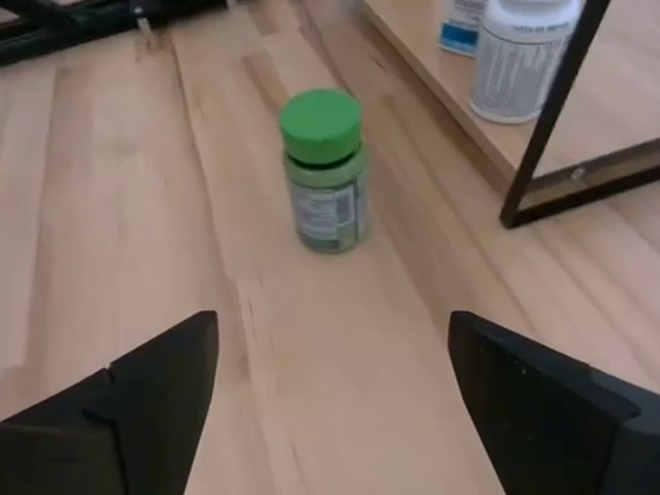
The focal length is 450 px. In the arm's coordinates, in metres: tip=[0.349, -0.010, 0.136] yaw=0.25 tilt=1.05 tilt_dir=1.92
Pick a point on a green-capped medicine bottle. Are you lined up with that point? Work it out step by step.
Green-capped medicine bottle: at (323, 174)
Spot straight below the gripper: (363, 472)
Offset right in the picture: about -0.008 m
Offset up in the picture: about 0.135 m
Picture right, in the arm's axes = (cos(yaw), sin(yaw)) = (cos(0.25), sin(0.25)) = (0.969, 0.247)
Picture up, in the arm's axes = (-sin(yaw), cos(yaw)) = (-0.247, 0.969)
Move = offset right * picture right + offset up * picture up = -0.008 * (0.969, 0.247) + 0.135 * (-0.247, 0.969) = (-0.041, 0.129) m
New position = tip + move = (0.349, -0.010) + (-0.041, 0.129) = (0.308, 0.119) m
Length of the move = sqrt((-0.041)^2 + 0.129^2) = 0.135 m
Lined up (within 0.02 m)? 0.135 >= 0.02, so no
